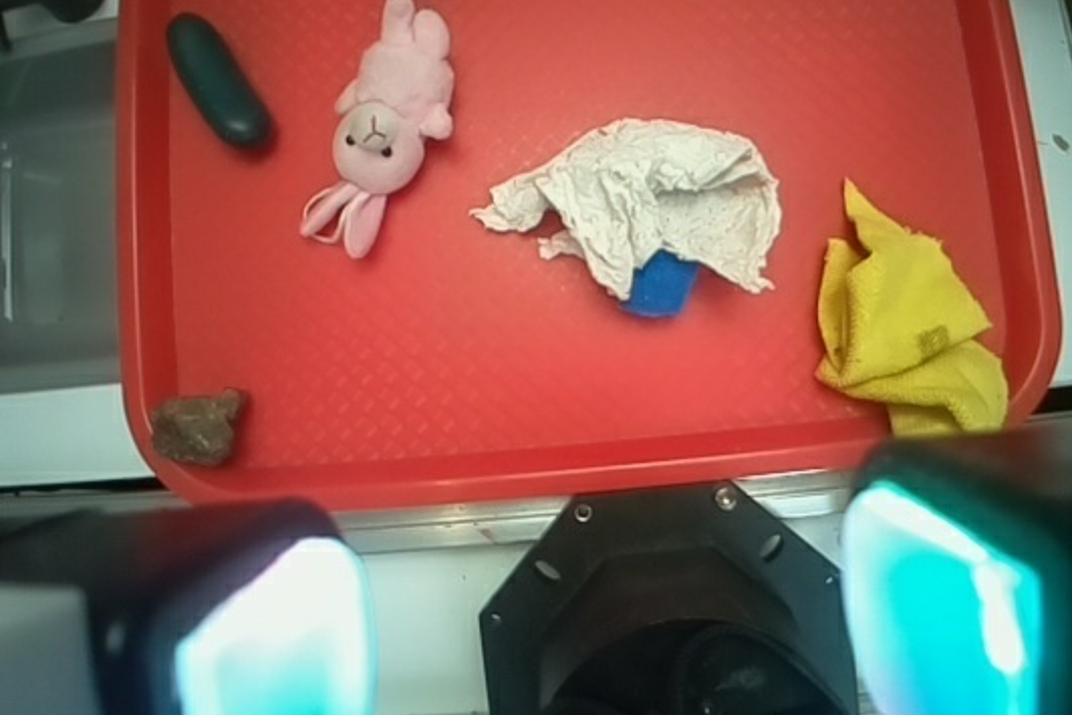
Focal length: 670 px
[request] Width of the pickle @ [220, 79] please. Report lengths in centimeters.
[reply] 2.6 cm
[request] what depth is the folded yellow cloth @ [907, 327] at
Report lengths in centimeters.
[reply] 28.2 cm
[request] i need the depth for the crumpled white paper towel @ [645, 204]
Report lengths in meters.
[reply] 0.276 m
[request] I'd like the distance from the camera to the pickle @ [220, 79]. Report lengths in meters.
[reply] 0.296 m
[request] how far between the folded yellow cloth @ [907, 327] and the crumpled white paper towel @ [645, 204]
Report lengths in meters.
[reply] 0.124 m
